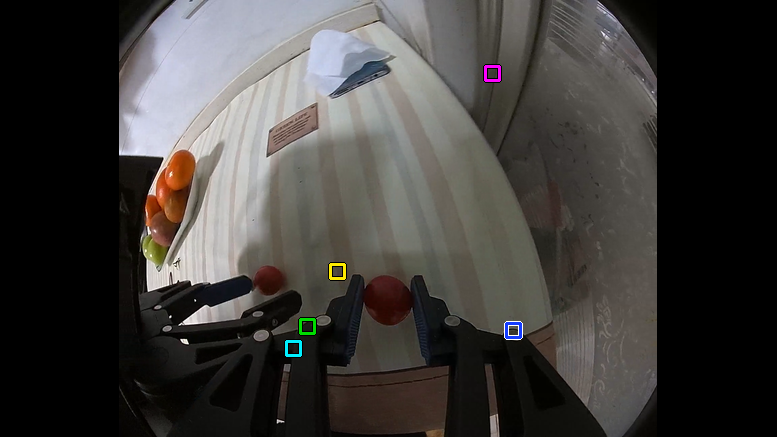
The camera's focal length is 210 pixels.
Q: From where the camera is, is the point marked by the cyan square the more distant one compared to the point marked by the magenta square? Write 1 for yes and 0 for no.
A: 0
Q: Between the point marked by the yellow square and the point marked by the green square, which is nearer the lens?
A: The point marked by the green square
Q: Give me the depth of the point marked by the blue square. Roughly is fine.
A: 6 cm
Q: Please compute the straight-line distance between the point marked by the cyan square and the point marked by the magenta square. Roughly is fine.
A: 35 cm
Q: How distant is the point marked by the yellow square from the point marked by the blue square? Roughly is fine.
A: 12 cm
